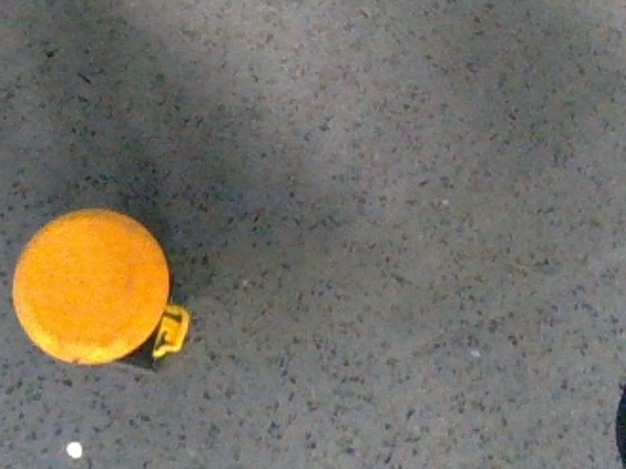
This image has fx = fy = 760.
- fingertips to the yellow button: 9.5 cm
